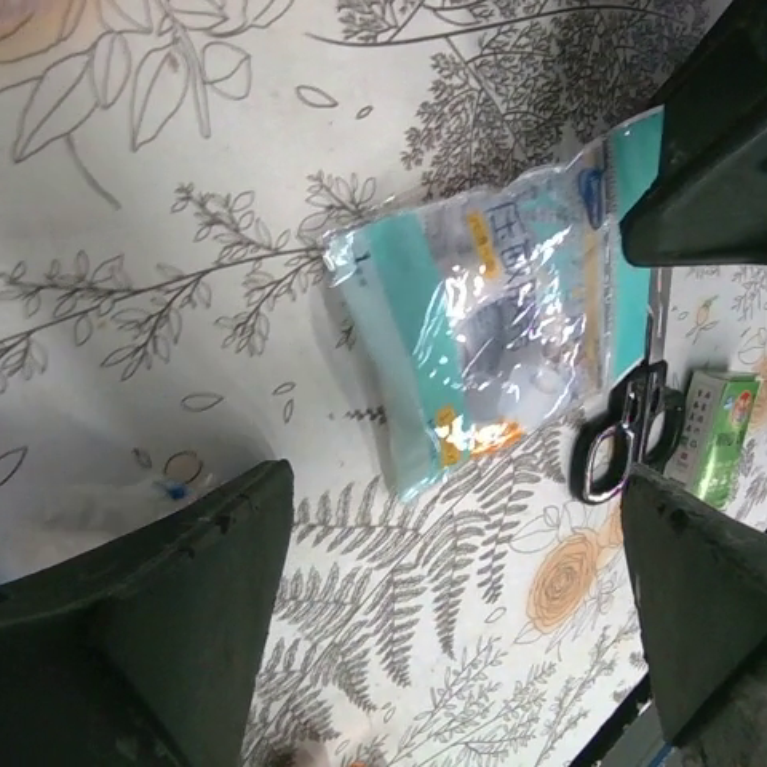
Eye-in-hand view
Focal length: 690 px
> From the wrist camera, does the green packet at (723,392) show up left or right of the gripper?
right
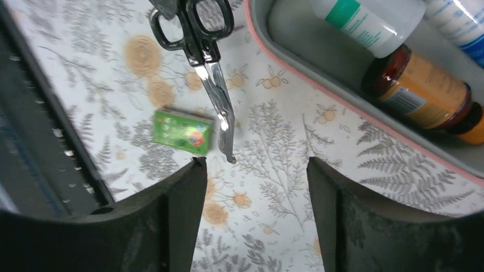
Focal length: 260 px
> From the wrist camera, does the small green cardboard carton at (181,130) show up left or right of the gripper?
left
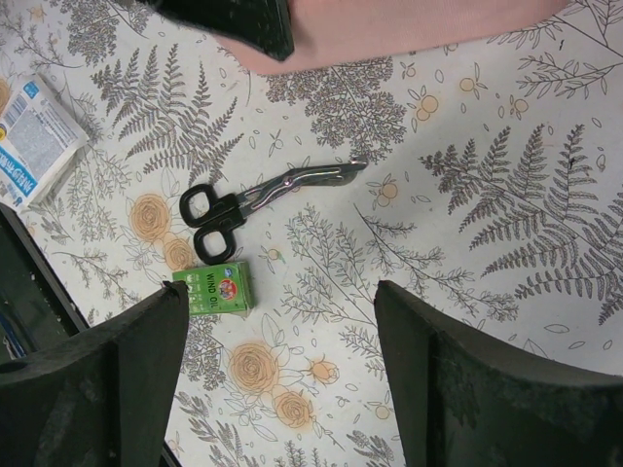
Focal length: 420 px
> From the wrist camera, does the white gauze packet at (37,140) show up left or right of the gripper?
left
